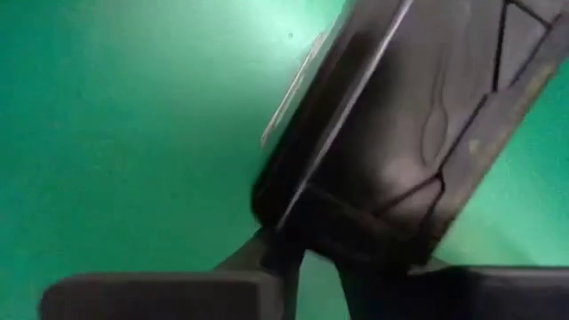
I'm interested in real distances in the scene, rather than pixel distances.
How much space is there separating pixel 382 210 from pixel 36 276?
0.16 metres

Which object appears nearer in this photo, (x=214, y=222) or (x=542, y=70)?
(x=542, y=70)

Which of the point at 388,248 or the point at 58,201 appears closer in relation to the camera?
the point at 388,248

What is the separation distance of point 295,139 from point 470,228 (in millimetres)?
122

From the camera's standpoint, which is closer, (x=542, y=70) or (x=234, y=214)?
(x=542, y=70)

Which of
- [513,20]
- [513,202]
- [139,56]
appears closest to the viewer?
[513,20]

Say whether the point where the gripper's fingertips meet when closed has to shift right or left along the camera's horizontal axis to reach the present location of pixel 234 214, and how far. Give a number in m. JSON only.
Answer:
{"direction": "left", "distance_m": 0.036}

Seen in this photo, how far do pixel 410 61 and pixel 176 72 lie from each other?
0.314 feet

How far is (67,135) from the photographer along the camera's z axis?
12.3 cm

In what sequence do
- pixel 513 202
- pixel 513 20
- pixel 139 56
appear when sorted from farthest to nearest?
pixel 513 202 > pixel 139 56 > pixel 513 20

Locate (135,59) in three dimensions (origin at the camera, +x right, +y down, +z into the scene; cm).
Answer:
(-6.3, -4.2, 11.9)

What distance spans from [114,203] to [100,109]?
0.04 metres

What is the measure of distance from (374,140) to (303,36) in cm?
7.4

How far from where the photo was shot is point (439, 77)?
2.45 inches

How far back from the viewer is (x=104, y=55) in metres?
0.12

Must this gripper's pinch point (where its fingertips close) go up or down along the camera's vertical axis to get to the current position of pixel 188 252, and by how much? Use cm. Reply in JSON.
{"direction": "down", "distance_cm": 2.5}

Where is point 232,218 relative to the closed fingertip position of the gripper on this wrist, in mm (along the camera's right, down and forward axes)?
(-37, 8, 25)

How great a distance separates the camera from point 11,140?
0.402 feet

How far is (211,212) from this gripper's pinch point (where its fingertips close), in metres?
0.05

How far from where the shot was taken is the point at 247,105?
0.12m

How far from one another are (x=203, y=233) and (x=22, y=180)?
0.08 metres

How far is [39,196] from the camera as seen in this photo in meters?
0.13

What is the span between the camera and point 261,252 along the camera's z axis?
0.213ft

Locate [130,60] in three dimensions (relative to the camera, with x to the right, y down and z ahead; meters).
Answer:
(-0.066, -0.042, 0.119)

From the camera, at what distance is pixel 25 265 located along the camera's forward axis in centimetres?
13.4

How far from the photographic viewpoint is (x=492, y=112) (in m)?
0.07

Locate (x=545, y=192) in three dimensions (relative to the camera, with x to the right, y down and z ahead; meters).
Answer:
(0.127, 0.015, 0.141)
